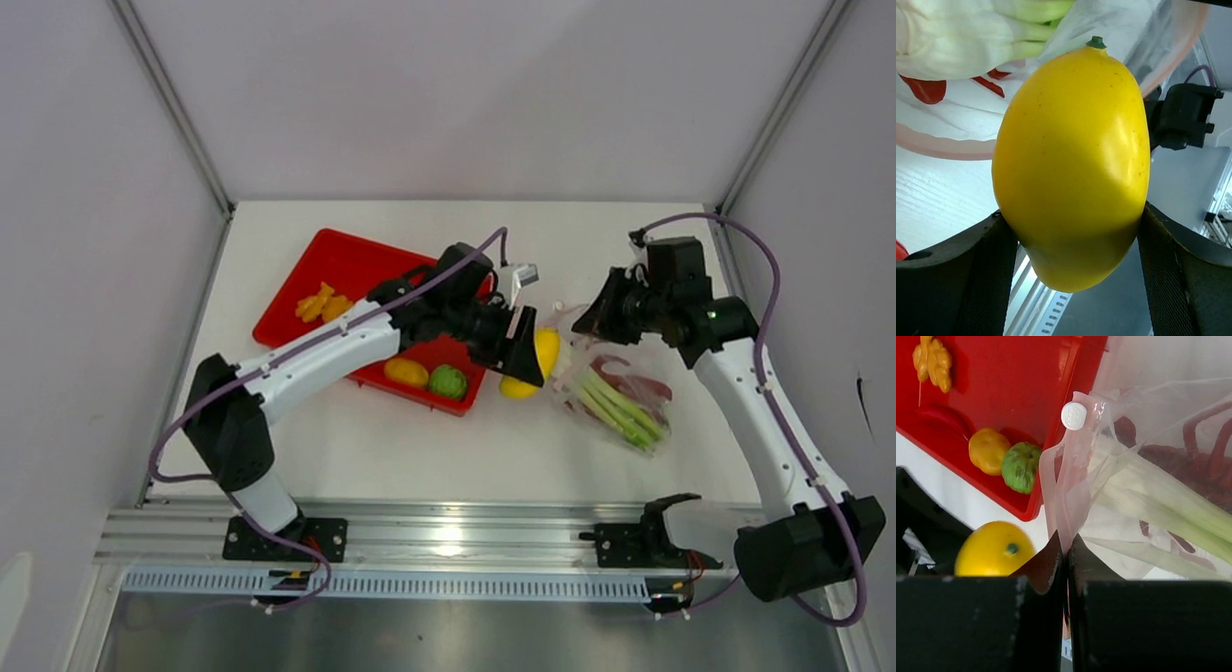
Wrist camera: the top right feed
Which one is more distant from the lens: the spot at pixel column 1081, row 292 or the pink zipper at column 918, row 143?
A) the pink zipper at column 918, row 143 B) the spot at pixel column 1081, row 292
B
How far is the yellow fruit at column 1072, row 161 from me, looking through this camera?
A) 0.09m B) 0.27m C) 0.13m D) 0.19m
A
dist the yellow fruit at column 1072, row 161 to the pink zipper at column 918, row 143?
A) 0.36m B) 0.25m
B
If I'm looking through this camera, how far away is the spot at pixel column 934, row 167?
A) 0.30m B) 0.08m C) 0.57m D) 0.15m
A
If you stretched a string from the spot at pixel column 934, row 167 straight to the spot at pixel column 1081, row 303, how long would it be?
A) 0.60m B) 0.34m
B
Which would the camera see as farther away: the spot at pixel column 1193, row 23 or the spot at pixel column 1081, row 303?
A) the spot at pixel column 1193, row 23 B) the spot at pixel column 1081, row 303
B
